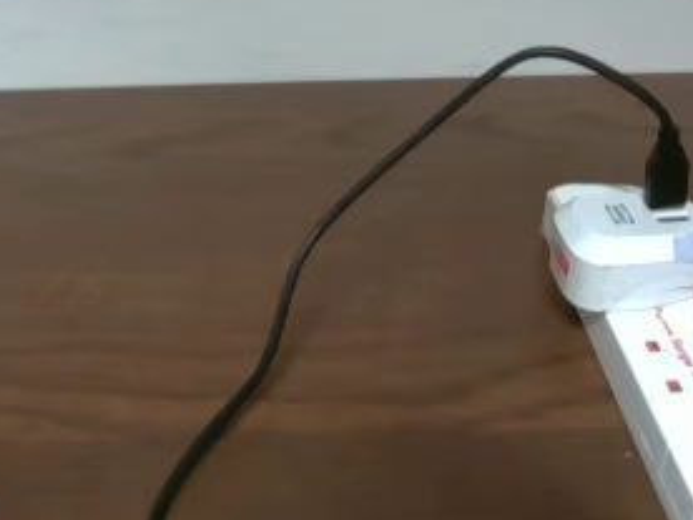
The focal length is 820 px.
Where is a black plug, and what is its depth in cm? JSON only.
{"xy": [669, 159], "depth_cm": 32.9}
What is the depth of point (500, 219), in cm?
44.3
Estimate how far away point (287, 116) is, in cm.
56.0
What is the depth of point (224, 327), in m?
0.37
